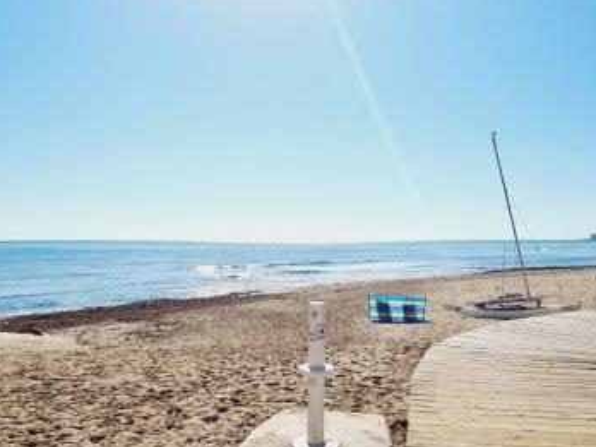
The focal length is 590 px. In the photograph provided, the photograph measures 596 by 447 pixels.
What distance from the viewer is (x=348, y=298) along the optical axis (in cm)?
3271

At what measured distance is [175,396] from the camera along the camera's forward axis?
9714mm

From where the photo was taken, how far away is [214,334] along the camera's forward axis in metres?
20.9

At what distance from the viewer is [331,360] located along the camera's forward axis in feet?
40.7

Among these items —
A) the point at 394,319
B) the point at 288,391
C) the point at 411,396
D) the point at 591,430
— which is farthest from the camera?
the point at 394,319

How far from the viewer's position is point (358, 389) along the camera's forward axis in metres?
9.72

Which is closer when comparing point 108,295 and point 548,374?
point 548,374

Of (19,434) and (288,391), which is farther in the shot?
(288,391)

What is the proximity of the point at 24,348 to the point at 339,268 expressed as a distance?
207ft

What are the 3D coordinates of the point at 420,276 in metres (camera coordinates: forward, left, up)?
(55.83, -11.89, -5.17)

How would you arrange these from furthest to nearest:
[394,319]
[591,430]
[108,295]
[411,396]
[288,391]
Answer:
[108,295]
[394,319]
[288,391]
[411,396]
[591,430]

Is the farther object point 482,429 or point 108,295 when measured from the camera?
point 108,295

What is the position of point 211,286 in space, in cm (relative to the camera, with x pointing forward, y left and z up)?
(5009, 717, -542)

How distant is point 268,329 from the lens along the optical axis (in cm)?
2177

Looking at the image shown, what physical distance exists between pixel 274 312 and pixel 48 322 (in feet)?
34.0

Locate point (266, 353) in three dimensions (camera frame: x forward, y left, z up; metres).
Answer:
(14.09, 0.71, -3.12)

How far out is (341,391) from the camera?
9593 mm

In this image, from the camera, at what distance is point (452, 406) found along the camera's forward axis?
7358 mm

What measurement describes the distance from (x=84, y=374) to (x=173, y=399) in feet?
10.3

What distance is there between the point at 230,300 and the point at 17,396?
85.1ft

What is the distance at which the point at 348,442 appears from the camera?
6243 mm

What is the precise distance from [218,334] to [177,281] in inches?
1454

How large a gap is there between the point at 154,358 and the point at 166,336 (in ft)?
25.4
